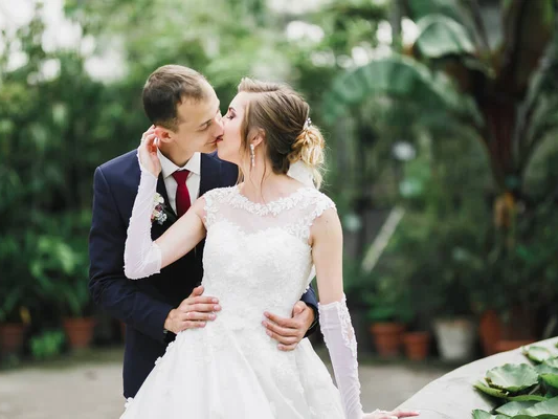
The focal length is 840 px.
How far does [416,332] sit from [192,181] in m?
6.01

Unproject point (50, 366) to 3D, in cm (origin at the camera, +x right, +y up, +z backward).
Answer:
(-222, -152, -819)

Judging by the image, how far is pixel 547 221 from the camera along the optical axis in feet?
25.3

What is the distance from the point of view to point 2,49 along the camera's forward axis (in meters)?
8.77

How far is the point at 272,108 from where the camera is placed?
2.56 m

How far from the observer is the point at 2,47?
877cm

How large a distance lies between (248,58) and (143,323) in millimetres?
6413

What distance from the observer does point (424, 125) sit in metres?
8.44

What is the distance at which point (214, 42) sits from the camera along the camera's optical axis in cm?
927

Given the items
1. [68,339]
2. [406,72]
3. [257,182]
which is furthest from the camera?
[68,339]

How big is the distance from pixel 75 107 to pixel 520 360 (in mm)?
6714

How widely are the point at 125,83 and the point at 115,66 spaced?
69cm

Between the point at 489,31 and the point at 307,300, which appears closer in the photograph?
the point at 307,300

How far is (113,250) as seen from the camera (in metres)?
2.81

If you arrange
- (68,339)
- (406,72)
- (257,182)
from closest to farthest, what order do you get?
(257,182) < (406,72) < (68,339)

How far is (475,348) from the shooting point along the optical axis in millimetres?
8187

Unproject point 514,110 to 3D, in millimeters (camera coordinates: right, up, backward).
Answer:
(2145, 901, -7729)

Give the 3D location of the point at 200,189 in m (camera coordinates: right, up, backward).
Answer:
(-0.27, 0.07, -2.90)

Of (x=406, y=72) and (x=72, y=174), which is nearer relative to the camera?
(x=406, y=72)

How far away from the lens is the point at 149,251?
2.55 m

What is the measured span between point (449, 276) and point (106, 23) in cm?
478

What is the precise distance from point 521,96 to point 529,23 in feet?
2.15
